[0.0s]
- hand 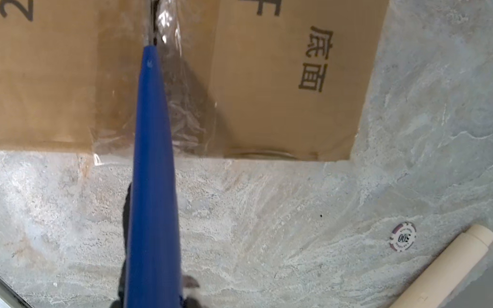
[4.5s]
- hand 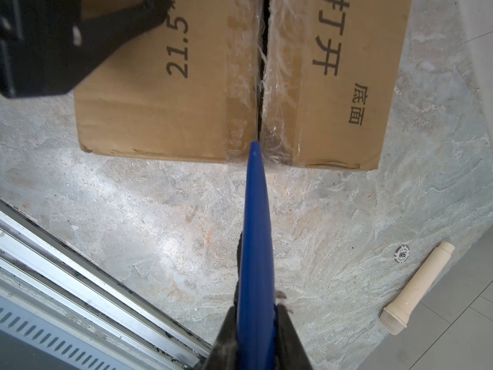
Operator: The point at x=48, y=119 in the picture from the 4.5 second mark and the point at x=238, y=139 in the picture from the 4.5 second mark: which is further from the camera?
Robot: The point at x=48, y=119 in the picture from the 4.5 second mark.
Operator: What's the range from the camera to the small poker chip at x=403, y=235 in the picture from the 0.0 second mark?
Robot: Approximately 20.8 inches.
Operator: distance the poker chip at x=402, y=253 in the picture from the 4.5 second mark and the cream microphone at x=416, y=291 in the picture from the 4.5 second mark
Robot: Approximately 3.3 inches.
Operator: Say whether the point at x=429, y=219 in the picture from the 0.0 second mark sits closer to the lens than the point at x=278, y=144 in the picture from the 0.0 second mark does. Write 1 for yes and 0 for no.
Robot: 0
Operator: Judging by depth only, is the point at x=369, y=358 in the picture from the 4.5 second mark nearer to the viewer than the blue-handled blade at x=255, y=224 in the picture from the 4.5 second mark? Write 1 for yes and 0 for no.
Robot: 0
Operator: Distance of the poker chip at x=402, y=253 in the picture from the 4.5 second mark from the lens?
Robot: Approximately 17.7 inches.
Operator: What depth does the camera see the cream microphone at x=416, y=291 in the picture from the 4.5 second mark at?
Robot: Approximately 17.3 inches.
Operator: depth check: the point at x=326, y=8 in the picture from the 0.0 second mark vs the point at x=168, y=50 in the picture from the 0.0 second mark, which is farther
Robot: The point at x=326, y=8 in the picture from the 0.0 second mark.
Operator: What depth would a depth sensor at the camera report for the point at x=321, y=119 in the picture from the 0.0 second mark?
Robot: Approximately 6.6 inches.
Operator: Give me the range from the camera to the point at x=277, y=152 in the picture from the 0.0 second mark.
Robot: Approximately 6.4 inches.
